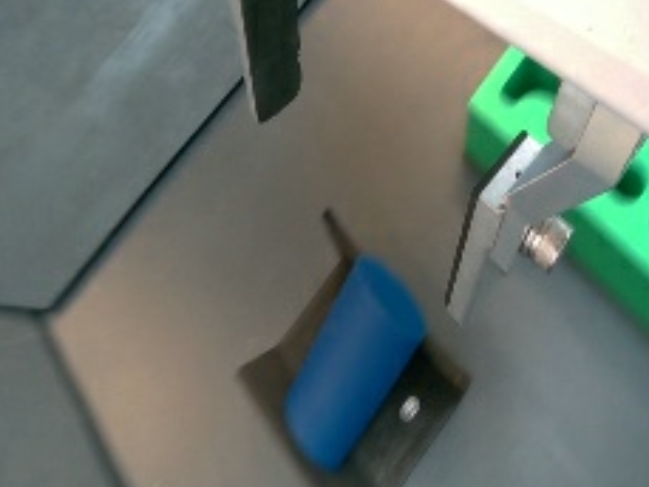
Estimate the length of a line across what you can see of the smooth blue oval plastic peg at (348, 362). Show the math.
Actual span ≈ 5.1 cm
Edge pixels: (315, 345), (391, 384)
Span in the image = √((391 − 315)² + (384 − 345)²) = 85 px
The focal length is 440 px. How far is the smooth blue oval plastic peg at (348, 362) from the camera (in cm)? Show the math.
Depth = focal length × actual span ÷ span in the image = 440 × 5.1 ÷ 85 = 26.4 cm
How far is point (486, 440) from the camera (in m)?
0.306
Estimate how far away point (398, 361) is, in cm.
25.4
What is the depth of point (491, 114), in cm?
30.7
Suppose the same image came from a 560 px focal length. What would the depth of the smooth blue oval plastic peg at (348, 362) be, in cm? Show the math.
Depth = focal length × actual span ÷ span in the image = 560 × 5.1 ÷ 85 = 33.6 cm
